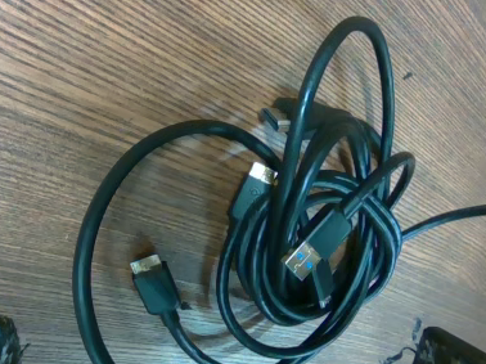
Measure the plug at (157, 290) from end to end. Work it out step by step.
Actual size ≈ 2.5 cm
Edge pixels: (144, 258), (167, 312)
Size in the image = √((167 - 144)² + (312 - 258)²) = 59 px
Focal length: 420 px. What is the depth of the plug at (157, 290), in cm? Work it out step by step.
Distance from the camera = focal length · actual size / size in the image = 420 · 2.5 / 59 = 17.8 cm
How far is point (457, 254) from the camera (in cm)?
32.2
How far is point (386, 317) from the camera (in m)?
0.294
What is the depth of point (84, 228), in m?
0.132
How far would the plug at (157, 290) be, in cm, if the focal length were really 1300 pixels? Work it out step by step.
Distance from the camera = focal length · actual size / size in the image = 1300 · 2.5 / 59 = 55.1 cm
